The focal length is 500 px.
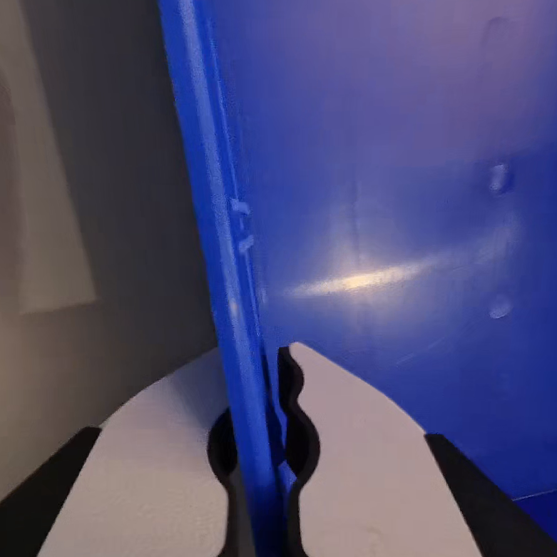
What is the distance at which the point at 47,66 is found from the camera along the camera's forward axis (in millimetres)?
163

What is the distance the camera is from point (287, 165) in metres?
0.176

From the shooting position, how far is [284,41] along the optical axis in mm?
173

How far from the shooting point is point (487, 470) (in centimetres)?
20.0

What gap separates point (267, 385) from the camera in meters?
0.132

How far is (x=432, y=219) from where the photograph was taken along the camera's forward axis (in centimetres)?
18.7

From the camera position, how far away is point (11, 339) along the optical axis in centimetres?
16.5
